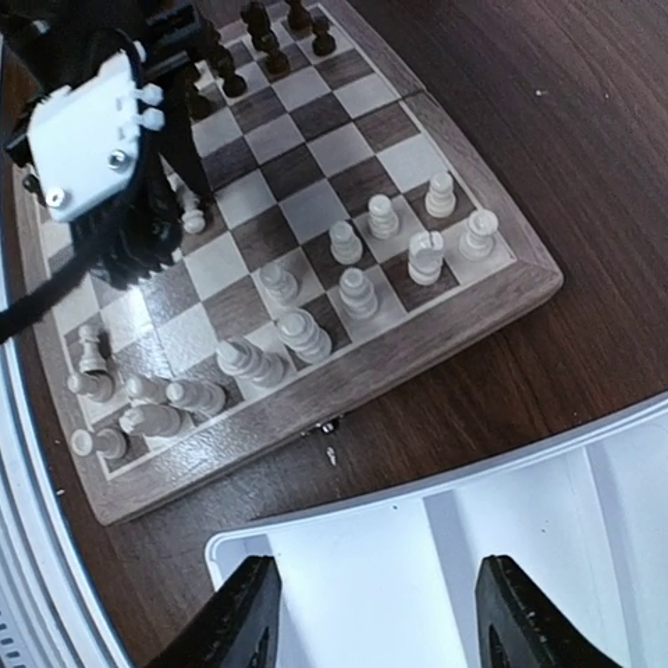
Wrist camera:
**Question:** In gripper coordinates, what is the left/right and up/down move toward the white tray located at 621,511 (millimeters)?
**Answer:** It's 135 millimeters to the right and 92 millimeters down in the gripper's frame.

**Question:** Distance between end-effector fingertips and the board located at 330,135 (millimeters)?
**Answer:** Close to 238 millimeters.

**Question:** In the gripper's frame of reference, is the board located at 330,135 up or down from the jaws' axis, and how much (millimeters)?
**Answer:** In the tool frame, the vertical correction needed to align with the board located at 330,135 is 87 millimeters up.

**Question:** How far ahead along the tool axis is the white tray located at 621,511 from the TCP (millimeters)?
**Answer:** 100 millimeters in the pointing direction.

